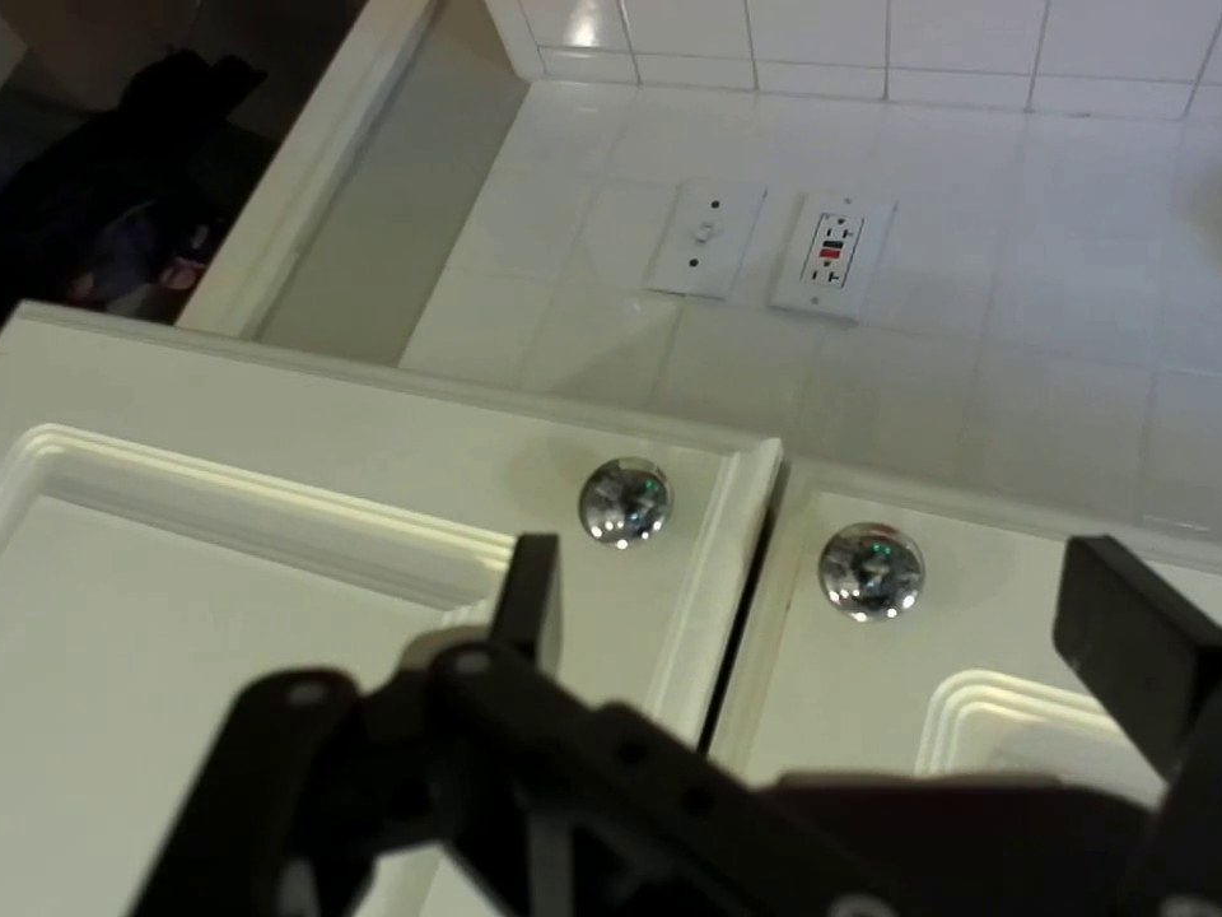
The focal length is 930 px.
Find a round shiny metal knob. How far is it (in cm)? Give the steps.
Pixel: (871, 564)
Endpoints: (819, 571), (924, 571)
Apparent size = 924 - 819 = 105 px
Real size ≈ 3.2 cm
Depth = focal length * real size / apparent size = 930 * 3.2 / 105 = 28.3 cm
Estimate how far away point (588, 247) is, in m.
0.802
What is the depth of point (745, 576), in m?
0.313
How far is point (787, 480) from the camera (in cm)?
32.8
